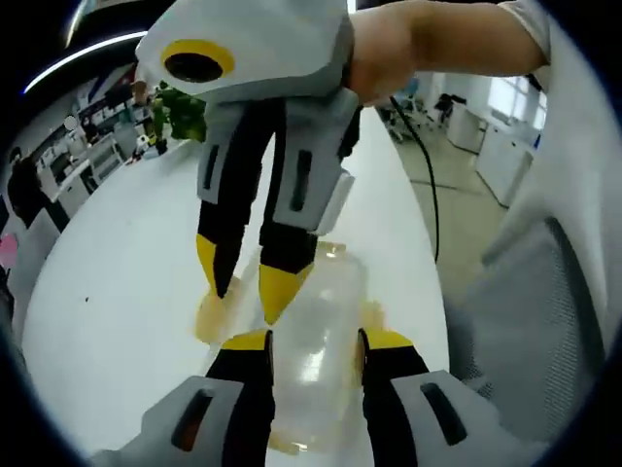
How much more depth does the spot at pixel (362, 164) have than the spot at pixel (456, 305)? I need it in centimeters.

23.7 centimetres

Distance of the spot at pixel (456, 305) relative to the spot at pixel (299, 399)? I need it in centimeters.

21.3 centimetres

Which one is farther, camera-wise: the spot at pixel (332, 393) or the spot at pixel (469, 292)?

The spot at pixel (469, 292)

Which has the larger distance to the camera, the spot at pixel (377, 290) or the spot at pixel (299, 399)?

The spot at pixel (377, 290)

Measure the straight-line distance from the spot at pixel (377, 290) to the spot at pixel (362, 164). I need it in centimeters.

30.8 centimetres

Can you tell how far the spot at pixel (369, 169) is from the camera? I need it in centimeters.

42.9 centimetres

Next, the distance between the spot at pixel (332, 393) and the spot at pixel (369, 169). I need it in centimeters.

41.6 centimetres

